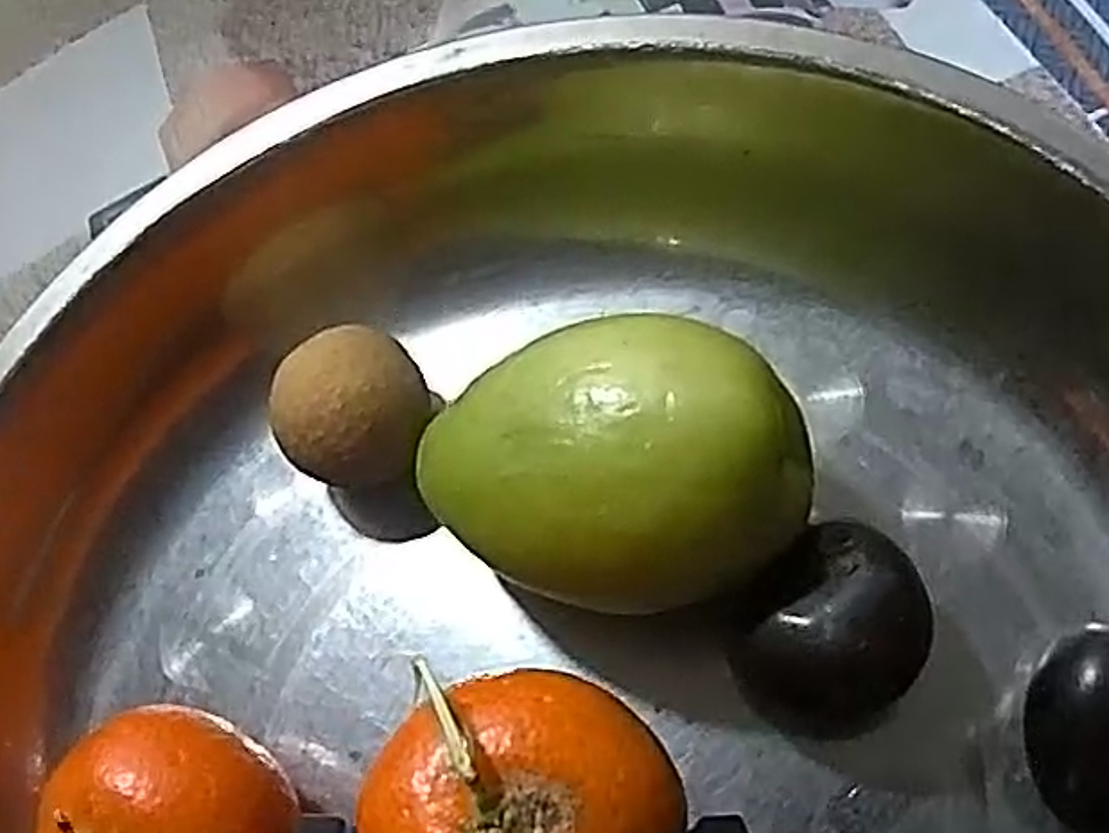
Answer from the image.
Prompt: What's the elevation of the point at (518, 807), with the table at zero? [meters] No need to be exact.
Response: 0.05 metres

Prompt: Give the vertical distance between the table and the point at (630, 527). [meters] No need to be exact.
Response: 0.03 metres

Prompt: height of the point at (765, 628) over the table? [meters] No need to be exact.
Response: 0.02 metres

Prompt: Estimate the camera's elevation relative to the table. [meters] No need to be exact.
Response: 0.16 metres

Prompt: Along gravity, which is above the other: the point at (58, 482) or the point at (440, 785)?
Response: the point at (440, 785)

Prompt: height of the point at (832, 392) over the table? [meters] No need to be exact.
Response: 0.00 metres

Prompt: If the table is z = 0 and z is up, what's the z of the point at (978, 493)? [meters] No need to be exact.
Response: 0.00 metres

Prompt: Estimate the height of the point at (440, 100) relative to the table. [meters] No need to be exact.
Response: 0.03 metres

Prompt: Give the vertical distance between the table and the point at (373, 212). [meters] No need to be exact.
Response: 0.02 metres

